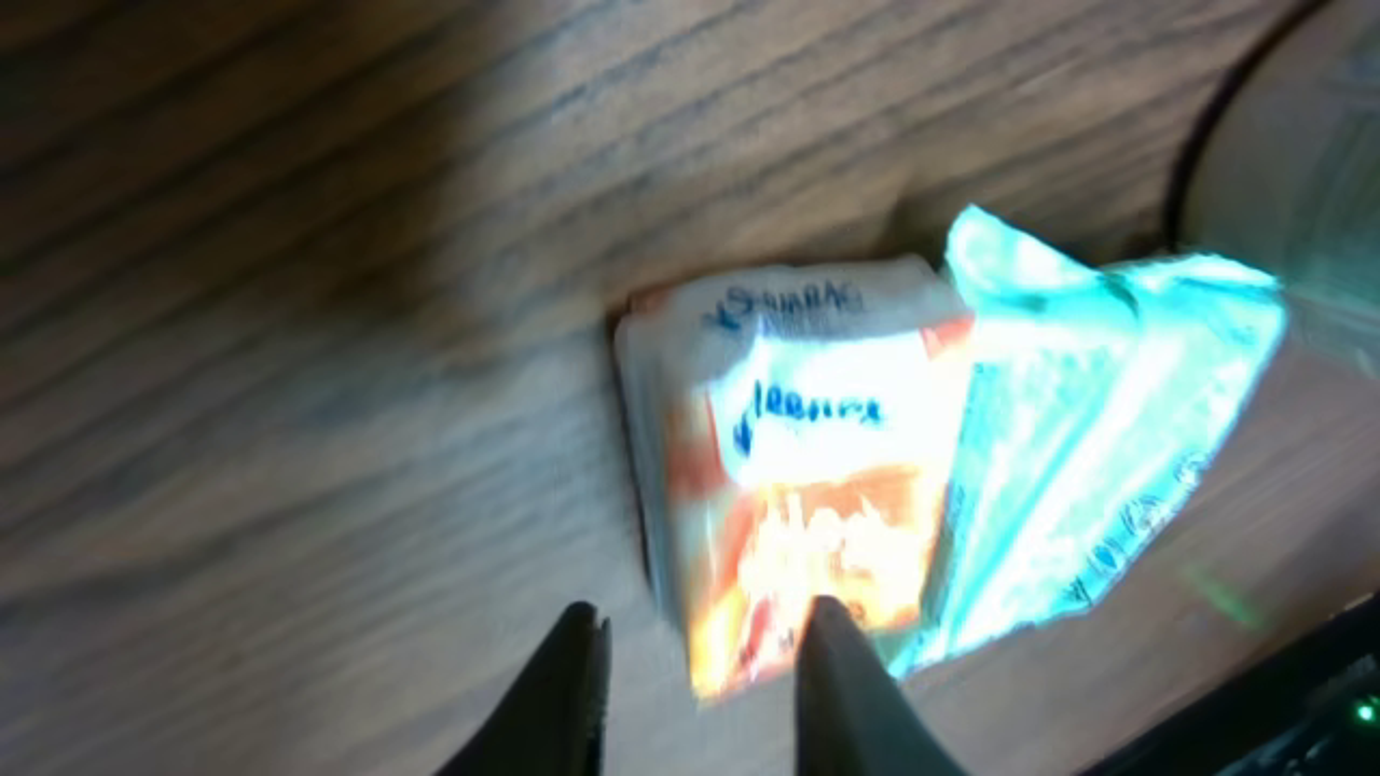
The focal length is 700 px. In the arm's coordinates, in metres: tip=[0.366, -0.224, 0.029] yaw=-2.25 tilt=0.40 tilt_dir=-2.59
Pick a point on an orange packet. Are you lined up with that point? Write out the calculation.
Orange packet: pixel (798, 486)
Where the gripper would land: (606, 465)
Error right in the picture ≈ 0.024 m
Error up in the picture ≈ 0.010 m (measured parallel to the ground, though from here the point appears below the landing spot)
Picture right, in the arm's axes = (cos(yaw), sin(yaw)) = (cos(-2.25), sin(-2.25)) = (-0.628, -0.778)
Picture up, in the arm's axes = (-sin(yaw), cos(yaw)) = (0.778, -0.628)
Move = error right × picture right + error up × picture up = 0.024 × (-0.628, -0.778) + 0.010 × (0.778, -0.628) = (-0.007, -0.025) m
New position = tip + move = (0.366, -0.224) + (-0.007, -0.025) = (0.359, -0.249) m
Distance to move = √((-0.007)² + (-0.025)²) = 0.026 m
Lined up (within 0.02 m)? 0.026 ≥ 0.02, so no
